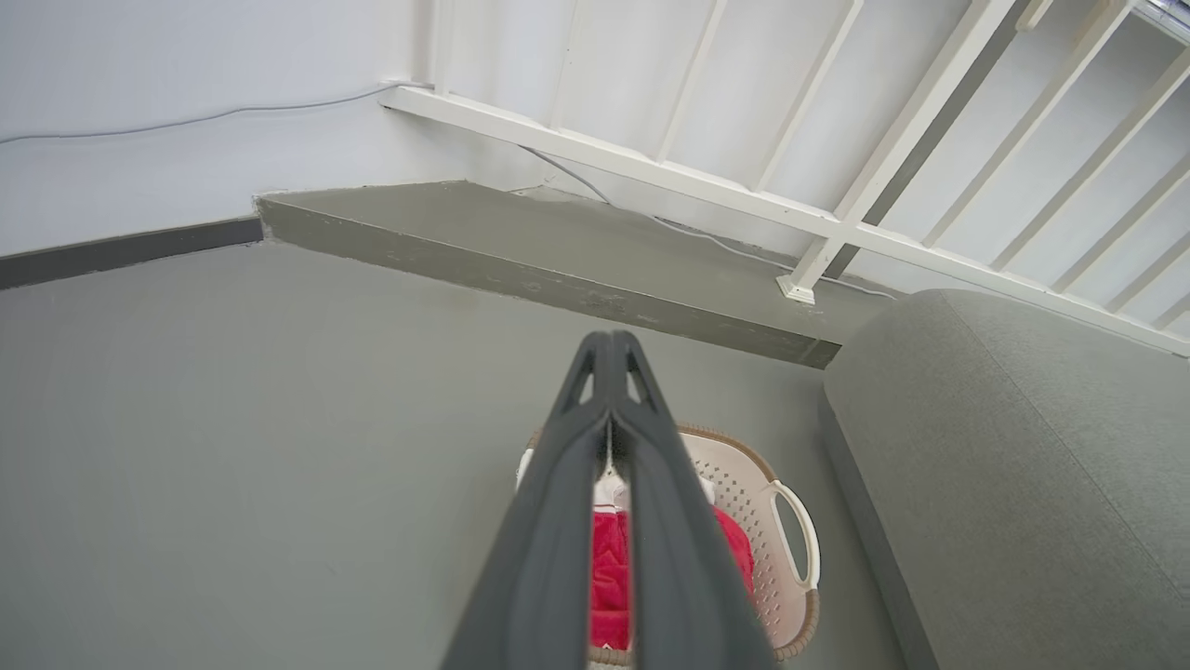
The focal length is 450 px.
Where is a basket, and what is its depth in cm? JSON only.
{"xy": [749, 489], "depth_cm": 51.6}
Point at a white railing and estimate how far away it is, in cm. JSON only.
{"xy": [837, 226], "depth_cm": 87.0}
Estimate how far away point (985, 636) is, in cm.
39.2
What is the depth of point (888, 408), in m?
0.574
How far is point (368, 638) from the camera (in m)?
0.406
